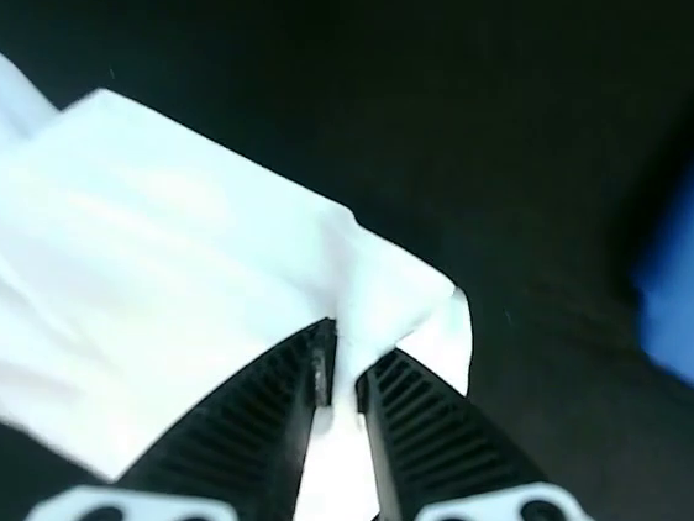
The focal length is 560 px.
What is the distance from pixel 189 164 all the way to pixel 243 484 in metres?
0.108

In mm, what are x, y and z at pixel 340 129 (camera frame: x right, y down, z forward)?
(-2, -43, 181)

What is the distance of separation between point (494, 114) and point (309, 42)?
0.208 ft

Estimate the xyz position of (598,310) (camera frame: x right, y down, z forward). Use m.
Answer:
(0.090, 0.018, 0.195)

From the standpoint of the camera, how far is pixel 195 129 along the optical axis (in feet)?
0.585

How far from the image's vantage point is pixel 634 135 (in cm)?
18.1

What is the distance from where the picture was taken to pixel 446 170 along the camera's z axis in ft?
0.603

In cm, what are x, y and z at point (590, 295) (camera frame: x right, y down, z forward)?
(8.7, 1.3, 19.4)

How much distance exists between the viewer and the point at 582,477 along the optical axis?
21.0 centimetres

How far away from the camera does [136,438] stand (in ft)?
0.575

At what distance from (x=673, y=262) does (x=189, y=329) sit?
0.497 feet

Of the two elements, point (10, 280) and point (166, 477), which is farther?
point (10, 280)

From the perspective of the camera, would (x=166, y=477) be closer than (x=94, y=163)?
Yes

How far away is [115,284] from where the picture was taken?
0.168 m

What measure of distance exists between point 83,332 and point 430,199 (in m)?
0.115

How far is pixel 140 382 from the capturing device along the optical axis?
0.567 ft

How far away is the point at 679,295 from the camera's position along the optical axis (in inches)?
6.71

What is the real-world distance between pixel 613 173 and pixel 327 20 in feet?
0.349

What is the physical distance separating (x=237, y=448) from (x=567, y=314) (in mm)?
140

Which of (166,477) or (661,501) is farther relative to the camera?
(661,501)

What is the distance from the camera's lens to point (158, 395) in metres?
0.172
